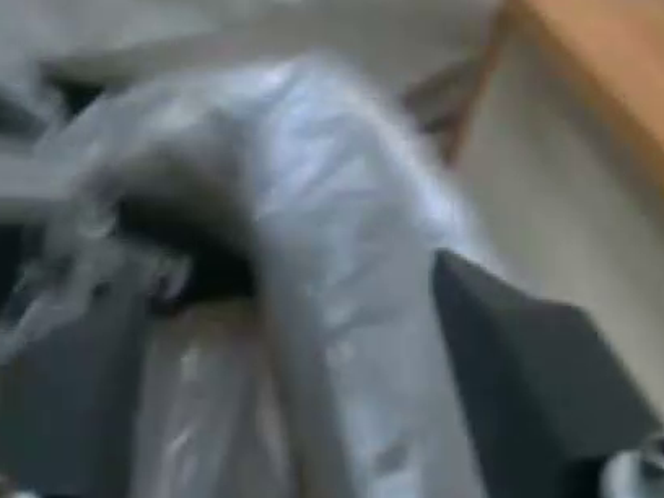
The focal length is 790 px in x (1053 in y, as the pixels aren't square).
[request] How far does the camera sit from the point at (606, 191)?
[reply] 0.404m
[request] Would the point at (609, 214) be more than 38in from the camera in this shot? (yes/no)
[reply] No
